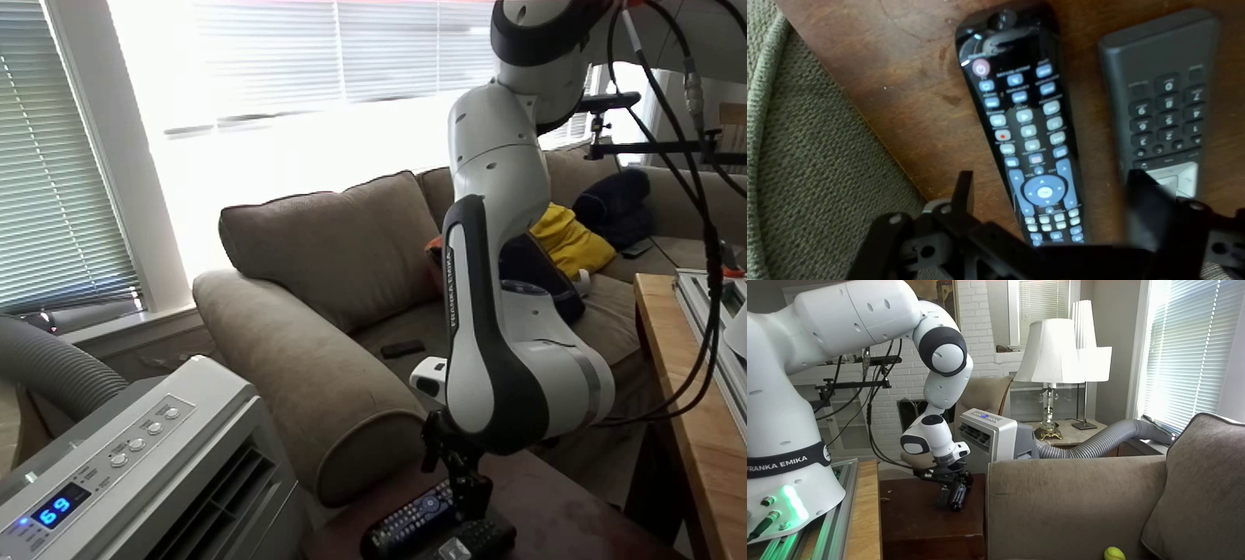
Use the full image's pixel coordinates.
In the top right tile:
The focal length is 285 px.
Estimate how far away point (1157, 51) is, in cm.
12.9
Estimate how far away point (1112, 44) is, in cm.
13.3
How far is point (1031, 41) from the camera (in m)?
0.126
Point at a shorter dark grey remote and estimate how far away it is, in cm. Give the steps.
Position in the image: (1159, 70)
Edges: (1109, 93), (1208, 105)
Size in the image = sqrt((1208 - 1109)^2 + (105 - 93)^2) = 100 px
Real size ≈ 4.7 cm
Depth = focal length * real size / size in the image = 285 * 4.7 / 100 = 13.4 cm
